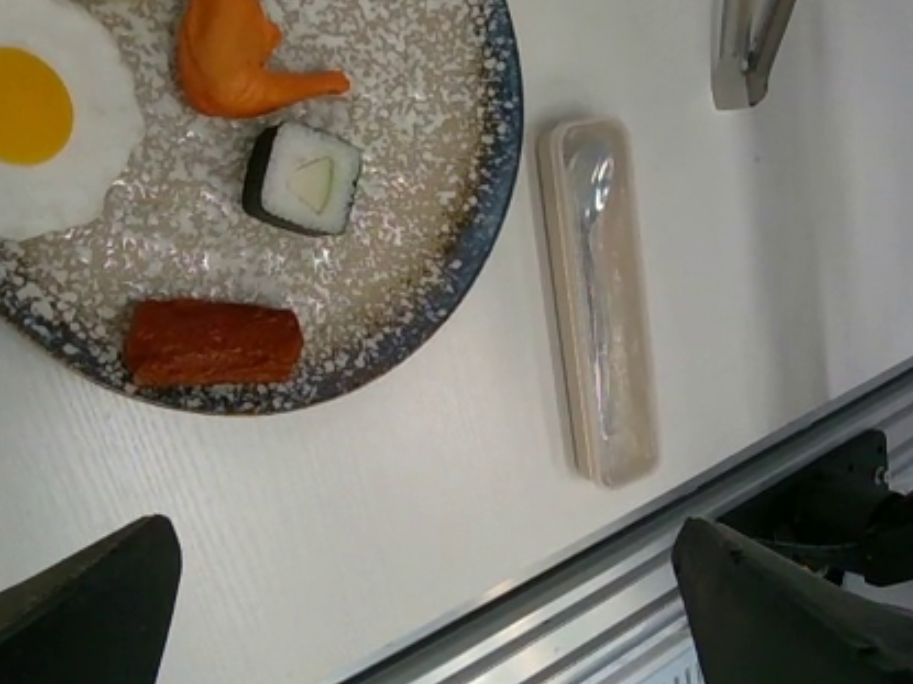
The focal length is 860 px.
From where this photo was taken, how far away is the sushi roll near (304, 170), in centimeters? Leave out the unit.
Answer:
35.5
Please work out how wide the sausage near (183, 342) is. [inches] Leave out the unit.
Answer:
1.3
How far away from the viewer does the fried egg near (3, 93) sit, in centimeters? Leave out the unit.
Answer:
29.8
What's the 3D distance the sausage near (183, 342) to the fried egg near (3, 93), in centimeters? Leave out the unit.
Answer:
10.6
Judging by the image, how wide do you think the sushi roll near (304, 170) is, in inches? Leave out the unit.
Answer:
1.8
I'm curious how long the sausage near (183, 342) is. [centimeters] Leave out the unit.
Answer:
7.1
